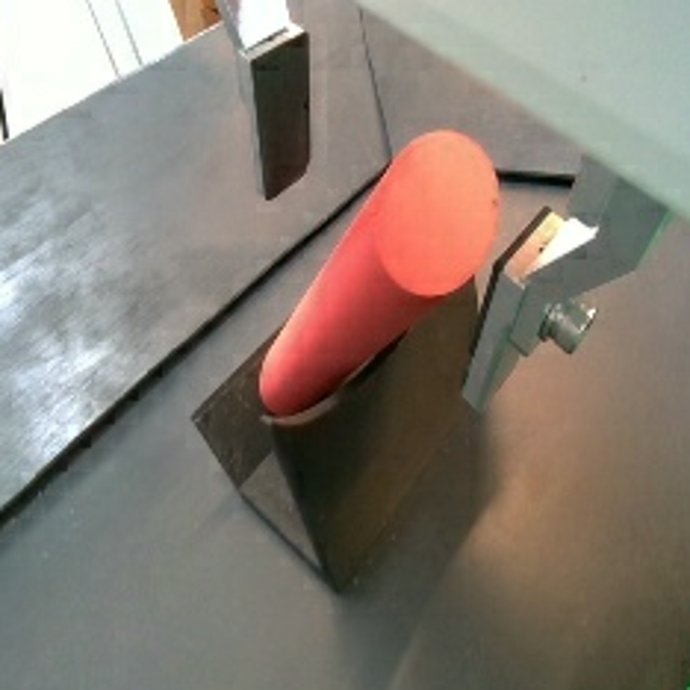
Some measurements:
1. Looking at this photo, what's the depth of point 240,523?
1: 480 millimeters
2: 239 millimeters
2
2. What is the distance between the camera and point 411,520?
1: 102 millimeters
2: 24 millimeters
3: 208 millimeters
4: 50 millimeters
3
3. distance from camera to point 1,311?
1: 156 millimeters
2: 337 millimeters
2
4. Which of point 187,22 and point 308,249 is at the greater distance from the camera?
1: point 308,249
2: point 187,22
2
